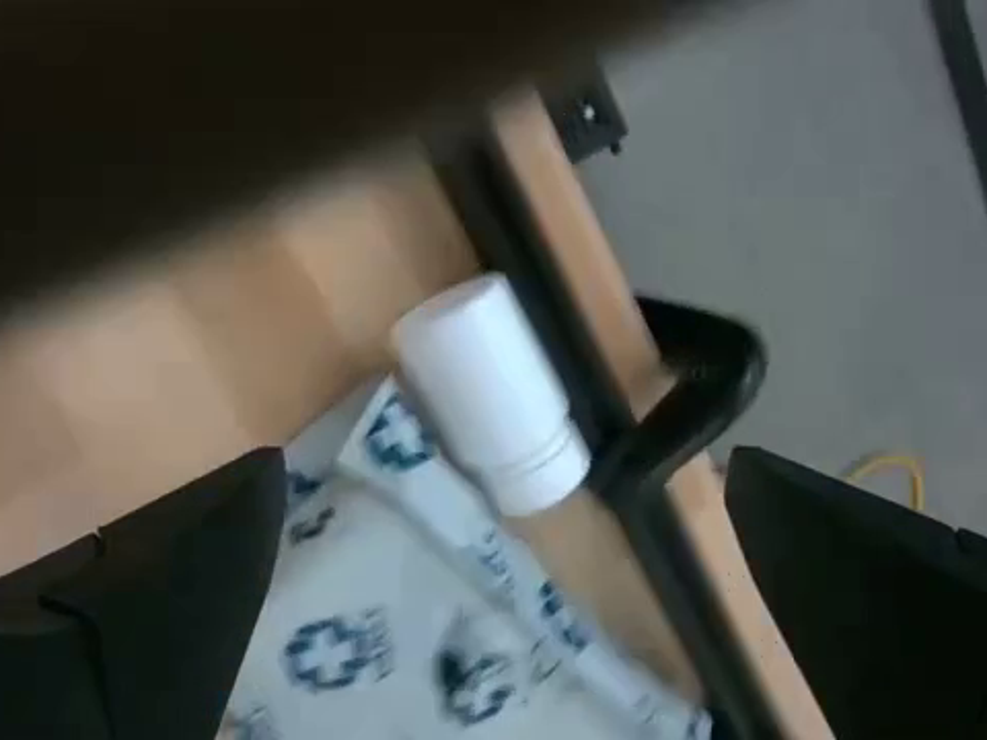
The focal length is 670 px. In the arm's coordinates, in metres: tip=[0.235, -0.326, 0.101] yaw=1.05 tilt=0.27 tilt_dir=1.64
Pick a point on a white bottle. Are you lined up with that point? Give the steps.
White bottle: at (486, 391)
Where the gripper would land: (440, 386)
Error right in the image ≈ 0.013 m
Error up in the image ≈ -0.002 m
Image right, in the arm's axes = (cos(yaw), sin(yaw)) = (cos(1.05), sin(1.05)) = (0.498, 0.867)
Image up, in the arm's axes = (-sin(yaw), cos(yaw)) = (-0.867, 0.498)
Move = error right × image right + error up × image up = 0.013 × (0.498, 0.867) + (-0.002) × (-0.867, 0.498) = (0.008, 0.010) m
New position = tip + move = (0.235, -0.326) + (0.008, 0.010) = (0.243, -0.316) m
Length of the move = √(0.008² + 0.010²) = 0.013 m
Lined up (within 0.02 m)? 0.013 < 0.02, so yes
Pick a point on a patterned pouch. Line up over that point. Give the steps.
Patterned pouch: at (422, 615)
Where the gripper would land: (440, 386)
Error right in the image ≈ -0.007 m
Error up in the image ≈ -0.063 m
Image right, in the arm's axes = (cos(yaw), sin(yaw)) = (cos(1.05), sin(1.05)) = (0.498, 0.867)
Image up, in the arm's axes = (-sin(yaw), cos(yaw)) = (-0.867, 0.498)
Move = error right × image right + error up × image up = -0.007 × (0.498, 0.867) + (-0.063) × (-0.867, 0.498) = (0.051, -0.037) m
New position = tip + move = (0.235, -0.326) + (0.051, -0.037) = (0.286, -0.363) m
Length of the move = √(0.051² + (-0.037)²) = 0.063 m
Lined up before the move (within 0.02 m)? 0.063 ≥ 0.02, so no
